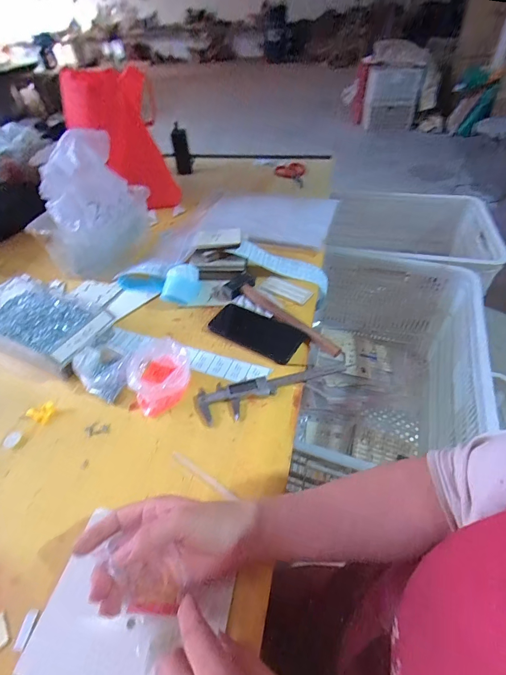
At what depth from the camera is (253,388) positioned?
504 millimetres

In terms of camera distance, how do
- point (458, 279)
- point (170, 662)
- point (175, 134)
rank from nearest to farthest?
point (170, 662) < point (458, 279) < point (175, 134)

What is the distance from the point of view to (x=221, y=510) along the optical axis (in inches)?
12.81

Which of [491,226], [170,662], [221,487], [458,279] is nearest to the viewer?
[170,662]

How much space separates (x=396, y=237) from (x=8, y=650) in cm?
148.4

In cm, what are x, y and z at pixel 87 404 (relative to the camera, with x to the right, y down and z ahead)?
(-24.7, 10.0, 50.5)

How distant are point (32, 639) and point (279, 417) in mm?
342

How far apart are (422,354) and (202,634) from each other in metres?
0.98

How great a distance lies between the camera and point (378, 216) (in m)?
1.27

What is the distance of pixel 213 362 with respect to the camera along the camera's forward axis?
21.96 inches

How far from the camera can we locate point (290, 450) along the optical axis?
1.483 feet

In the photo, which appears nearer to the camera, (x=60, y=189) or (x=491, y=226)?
(x=60, y=189)

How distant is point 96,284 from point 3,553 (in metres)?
0.50

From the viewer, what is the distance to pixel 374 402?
2.992 ft

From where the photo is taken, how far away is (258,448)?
449mm

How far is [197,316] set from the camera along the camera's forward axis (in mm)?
642

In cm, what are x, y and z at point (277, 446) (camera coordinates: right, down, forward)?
(3.3, 14.6, 45.4)

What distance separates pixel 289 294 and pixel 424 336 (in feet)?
1.87

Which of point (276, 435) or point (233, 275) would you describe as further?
point (233, 275)

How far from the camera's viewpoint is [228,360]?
55.9cm

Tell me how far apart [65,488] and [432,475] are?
0.43 meters

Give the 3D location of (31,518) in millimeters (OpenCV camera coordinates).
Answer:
(-260, 212, 398)

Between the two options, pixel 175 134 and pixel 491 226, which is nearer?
pixel 175 134
